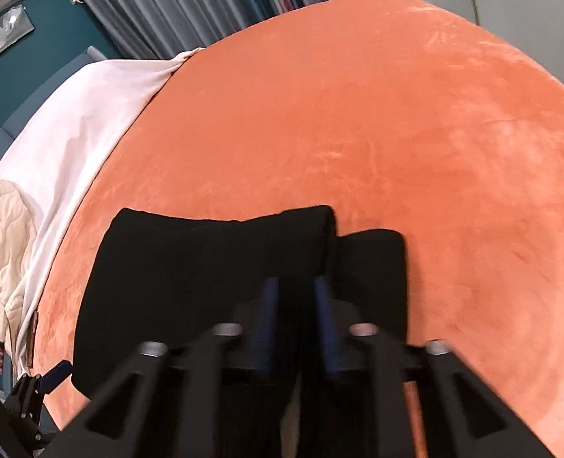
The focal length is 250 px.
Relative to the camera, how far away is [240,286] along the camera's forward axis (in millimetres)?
153

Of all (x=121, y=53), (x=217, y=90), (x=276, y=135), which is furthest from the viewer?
(x=121, y=53)

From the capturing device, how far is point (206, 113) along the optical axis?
1.292ft

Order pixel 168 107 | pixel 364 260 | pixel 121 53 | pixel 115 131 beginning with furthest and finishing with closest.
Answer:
pixel 121 53 > pixel 115 131 > pixel 168 107 > pixel 364 260

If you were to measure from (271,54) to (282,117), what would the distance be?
0.336 m

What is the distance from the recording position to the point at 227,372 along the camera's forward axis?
0.065m

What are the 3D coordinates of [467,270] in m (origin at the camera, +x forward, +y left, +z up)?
(0.124, -0.114, -0.027)

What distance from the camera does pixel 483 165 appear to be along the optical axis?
15.2 centimetres

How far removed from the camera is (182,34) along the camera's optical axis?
1.485 m

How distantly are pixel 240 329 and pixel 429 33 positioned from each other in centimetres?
56.2

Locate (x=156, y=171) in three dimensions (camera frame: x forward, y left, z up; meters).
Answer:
(0.347, 0.194, 0.087)

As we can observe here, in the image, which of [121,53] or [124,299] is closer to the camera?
[124,299]

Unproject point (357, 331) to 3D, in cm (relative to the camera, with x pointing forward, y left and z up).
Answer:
(7.7, -2.5, -3.4)

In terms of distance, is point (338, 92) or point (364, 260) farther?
point (338, 92)

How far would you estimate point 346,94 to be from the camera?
26.8 cm

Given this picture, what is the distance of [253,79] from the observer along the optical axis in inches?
16.00

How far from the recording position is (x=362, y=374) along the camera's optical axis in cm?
6.3

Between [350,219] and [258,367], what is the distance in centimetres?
13.4

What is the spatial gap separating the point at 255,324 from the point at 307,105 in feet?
0.895

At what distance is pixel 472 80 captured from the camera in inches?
8.18

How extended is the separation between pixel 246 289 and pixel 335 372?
94mm

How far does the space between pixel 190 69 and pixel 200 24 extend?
1205mm

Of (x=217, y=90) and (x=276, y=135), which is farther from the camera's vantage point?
(x=217, y=90)
